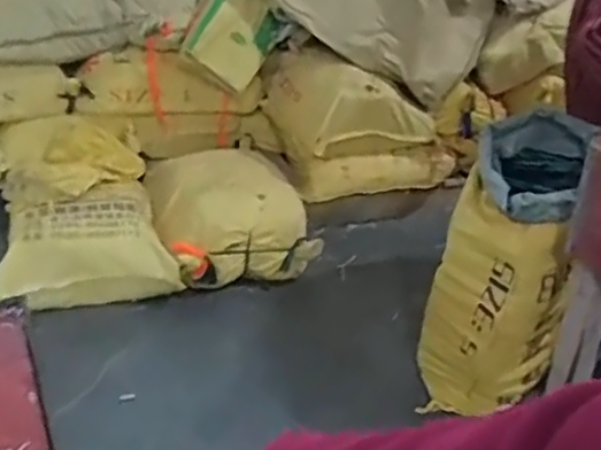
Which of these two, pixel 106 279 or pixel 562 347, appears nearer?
pixel 562 347

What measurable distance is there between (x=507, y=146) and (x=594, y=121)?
0.630 ft

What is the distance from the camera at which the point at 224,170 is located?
6.751 feet

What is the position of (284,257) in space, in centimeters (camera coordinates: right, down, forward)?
(-4.6, 9.3, 202.6)

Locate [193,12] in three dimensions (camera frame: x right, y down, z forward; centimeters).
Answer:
(-33.5, -66.8, 224.3)

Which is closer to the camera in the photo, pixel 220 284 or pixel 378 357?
pixel 378 357

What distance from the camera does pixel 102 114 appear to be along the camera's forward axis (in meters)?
2.303

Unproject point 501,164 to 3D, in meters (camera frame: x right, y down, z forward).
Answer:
(0.435, -0.131, 1.529)

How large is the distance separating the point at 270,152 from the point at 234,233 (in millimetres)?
628

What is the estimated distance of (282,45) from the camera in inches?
91.62

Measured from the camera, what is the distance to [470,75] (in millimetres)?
2436

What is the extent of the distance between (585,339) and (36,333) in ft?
3.910

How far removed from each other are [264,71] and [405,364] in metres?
1.201

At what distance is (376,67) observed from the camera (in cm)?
221.7

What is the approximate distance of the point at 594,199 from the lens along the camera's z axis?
1.165m

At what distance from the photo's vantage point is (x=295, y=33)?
2273 millimetres

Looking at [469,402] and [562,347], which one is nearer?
[562,347]

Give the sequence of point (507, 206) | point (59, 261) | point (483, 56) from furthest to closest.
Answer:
point (483, 56) → point (59, 261) → point (507, 206)

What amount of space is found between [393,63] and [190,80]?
0.700 metres

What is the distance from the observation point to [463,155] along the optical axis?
2496mm

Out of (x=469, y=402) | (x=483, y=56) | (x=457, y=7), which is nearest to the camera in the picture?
(x=469, y=402)

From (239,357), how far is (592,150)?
950 mm

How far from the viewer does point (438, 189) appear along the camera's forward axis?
2369 millimetres
